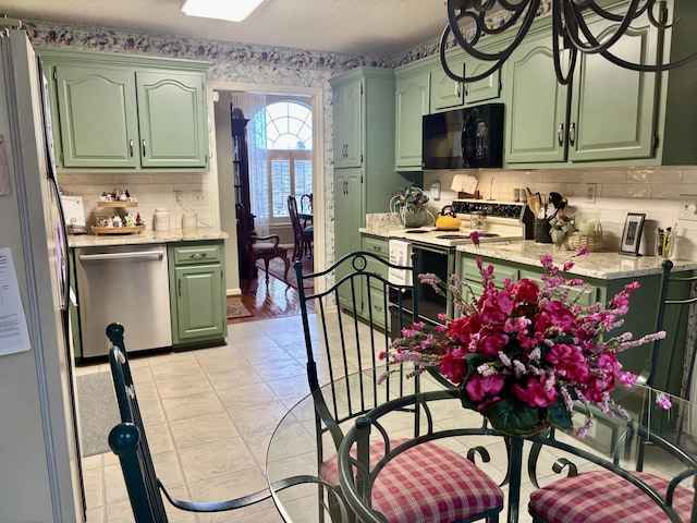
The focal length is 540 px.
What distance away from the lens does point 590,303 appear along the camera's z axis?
267 cm

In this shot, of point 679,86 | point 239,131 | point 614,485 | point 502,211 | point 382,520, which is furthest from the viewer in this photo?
point 239,131

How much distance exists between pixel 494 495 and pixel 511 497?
0.09m

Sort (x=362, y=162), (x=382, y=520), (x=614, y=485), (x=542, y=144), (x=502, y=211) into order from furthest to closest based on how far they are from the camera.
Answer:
(x=362, y=162) > (x=502, y=211) > (x=542, y=144) > (x=614, y=485) > (x=382, y=520)

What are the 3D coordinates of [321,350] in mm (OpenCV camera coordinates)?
(-212, 705, 4289)

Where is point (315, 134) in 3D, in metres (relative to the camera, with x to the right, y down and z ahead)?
(-0.32, -1.24, 5.26)

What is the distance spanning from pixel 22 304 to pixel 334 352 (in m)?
2.93

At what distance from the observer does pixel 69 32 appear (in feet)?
13.8

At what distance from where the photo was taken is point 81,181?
14.1ft

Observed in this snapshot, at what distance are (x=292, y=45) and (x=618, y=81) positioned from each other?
9.80 feet

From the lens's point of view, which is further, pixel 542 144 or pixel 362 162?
pixel 362 162

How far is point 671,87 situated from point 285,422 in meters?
2.35

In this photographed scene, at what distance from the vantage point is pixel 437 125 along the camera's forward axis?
412 centimetres

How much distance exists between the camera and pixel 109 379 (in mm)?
3684

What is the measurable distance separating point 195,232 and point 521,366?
143 inches

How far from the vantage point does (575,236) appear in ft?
10.5

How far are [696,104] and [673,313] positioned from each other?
3.42 ft

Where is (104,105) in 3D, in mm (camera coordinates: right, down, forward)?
(-1813, -1159, 4008)

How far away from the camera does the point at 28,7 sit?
12.3ft

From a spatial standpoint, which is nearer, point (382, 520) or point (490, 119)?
point (382, 520)

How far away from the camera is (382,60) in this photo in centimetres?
532

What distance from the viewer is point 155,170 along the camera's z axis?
425 cm

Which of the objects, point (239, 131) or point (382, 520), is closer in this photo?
point (382, 520)
